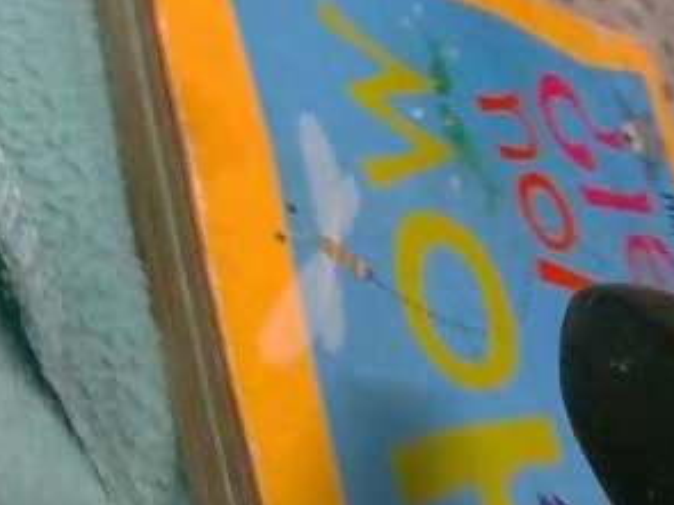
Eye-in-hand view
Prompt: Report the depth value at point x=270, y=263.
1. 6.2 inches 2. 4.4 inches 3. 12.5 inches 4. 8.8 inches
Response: 2.

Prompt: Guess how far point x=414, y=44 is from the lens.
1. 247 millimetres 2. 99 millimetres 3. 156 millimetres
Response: 3.

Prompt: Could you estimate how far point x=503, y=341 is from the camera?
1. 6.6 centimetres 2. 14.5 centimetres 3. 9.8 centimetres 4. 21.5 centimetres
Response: 2.

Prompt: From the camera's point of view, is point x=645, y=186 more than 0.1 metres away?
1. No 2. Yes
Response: 2.

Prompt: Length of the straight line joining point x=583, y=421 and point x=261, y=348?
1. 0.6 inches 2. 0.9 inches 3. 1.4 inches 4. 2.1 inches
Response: 3.

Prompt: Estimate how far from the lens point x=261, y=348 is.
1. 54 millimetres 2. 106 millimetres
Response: 2.

